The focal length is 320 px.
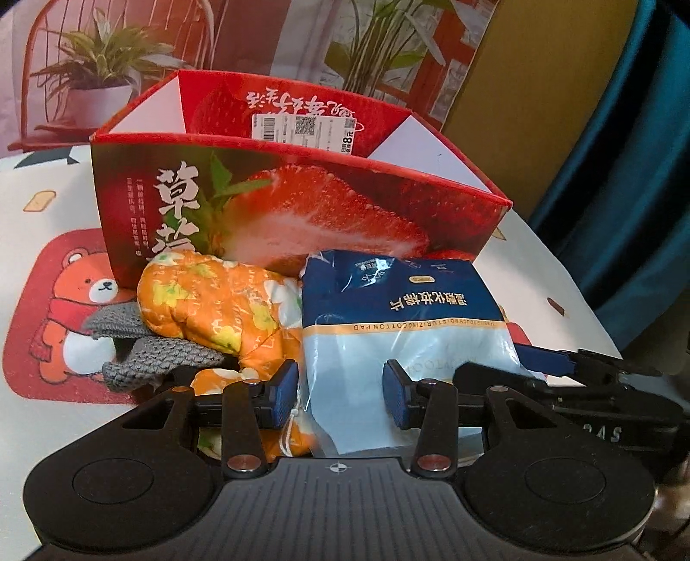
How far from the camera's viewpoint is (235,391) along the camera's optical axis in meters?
0.10

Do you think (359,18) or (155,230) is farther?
(359,18)

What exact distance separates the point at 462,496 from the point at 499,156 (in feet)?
2.48

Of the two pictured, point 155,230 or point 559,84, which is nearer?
point 155,230

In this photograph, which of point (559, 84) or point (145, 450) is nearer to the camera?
point (145, 450)

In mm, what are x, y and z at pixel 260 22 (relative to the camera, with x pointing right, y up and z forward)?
(-134, 458, 396)

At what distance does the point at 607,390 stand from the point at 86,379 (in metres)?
0.31

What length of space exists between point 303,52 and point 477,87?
1.225 feet

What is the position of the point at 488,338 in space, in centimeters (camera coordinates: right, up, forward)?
(9.6, -3.0, 18.9)

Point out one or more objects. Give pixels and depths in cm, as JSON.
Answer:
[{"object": "strawberry box", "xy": [301, 208], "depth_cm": 20.0}, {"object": "cotton-pad pouch", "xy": [401, 327], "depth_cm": 17.2}]

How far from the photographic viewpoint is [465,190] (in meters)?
0.21

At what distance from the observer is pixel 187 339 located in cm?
15.4

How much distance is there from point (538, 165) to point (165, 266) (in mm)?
752

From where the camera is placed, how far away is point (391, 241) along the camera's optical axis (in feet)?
0.77

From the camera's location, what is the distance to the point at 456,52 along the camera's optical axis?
1.627 feet

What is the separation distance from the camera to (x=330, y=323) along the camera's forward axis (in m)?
0.17

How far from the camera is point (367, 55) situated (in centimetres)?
48.4

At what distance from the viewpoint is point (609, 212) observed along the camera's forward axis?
413 mm
